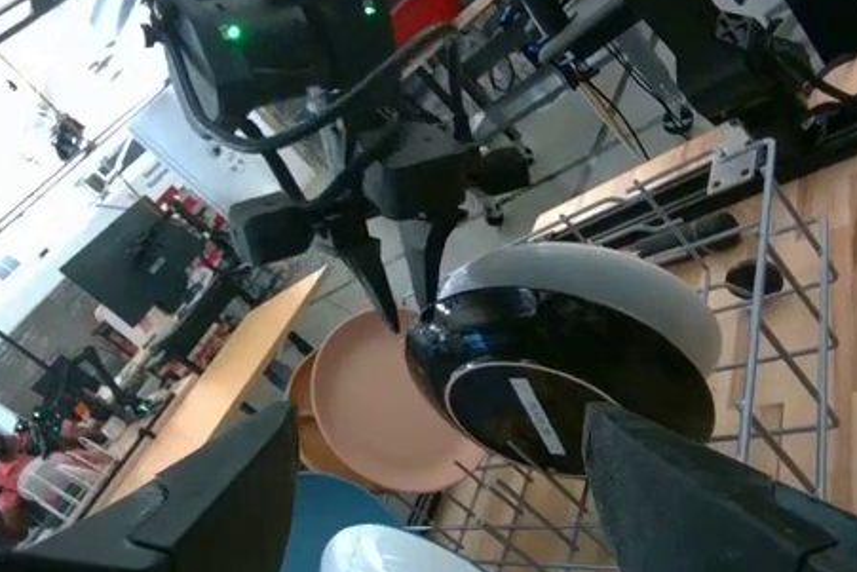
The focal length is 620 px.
[INFO] the white dish at pixel (586, 272) left-right relation to gripper: right
[INFO] forward end effector travel left to the white dish at pixel (586, 272): 27.1 cm
